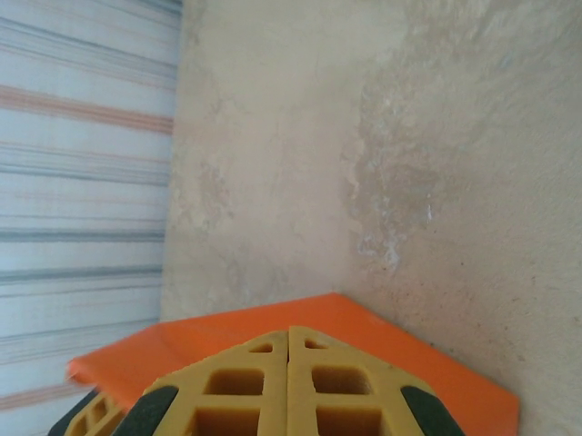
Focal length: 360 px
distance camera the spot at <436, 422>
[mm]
53 millimetres.
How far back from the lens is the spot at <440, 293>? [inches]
9.1 inches.
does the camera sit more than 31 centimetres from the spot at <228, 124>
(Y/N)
Y.
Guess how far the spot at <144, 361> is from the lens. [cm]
14.6 centimetres.
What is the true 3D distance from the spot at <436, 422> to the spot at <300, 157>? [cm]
31.7 centimetres.
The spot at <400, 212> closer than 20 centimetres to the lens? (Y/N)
N.
